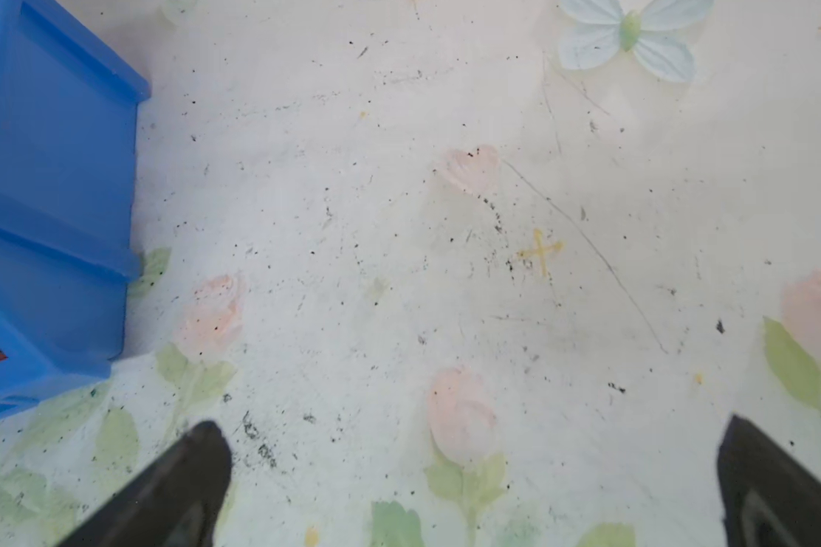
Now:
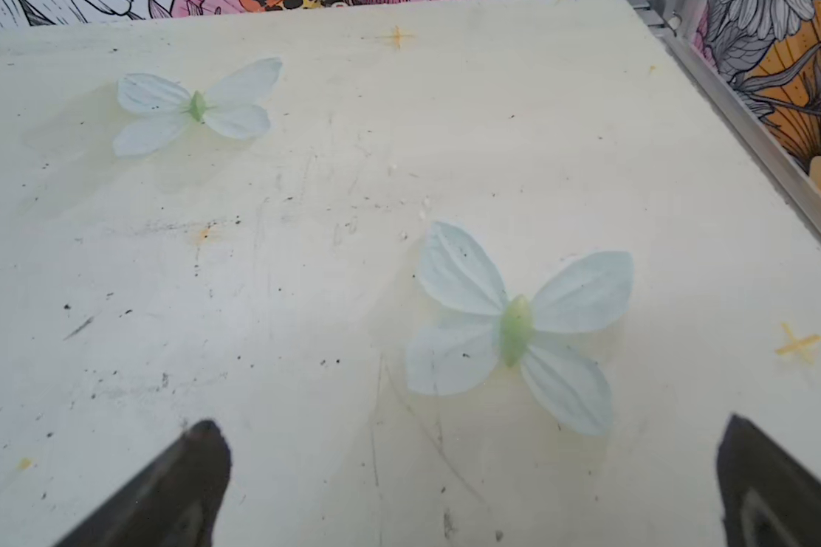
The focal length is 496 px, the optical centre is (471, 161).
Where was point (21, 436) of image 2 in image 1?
[356, 102]
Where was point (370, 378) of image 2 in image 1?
[538, 63]
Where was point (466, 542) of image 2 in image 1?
[604, 132]
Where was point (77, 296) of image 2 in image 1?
[354, 36]
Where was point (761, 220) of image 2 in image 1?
out of view
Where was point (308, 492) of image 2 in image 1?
[513, 116]
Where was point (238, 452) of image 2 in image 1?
[471, 102]
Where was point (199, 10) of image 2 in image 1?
out of view
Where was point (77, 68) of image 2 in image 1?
out of view
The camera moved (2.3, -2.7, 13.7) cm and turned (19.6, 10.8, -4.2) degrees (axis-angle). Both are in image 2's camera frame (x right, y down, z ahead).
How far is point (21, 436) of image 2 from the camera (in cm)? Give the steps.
Match in image 1: (356, 102)
Lens distortion: small, but non-square pixels can throw off triangulation
Estimated depth ≈ 18.6 cm
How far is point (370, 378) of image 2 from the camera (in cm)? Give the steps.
Match in image 1: (538, 63)
Lens distortion: small, but non-square pixels can throw off triangulation
Estimated depth ≈ 20.5 cm
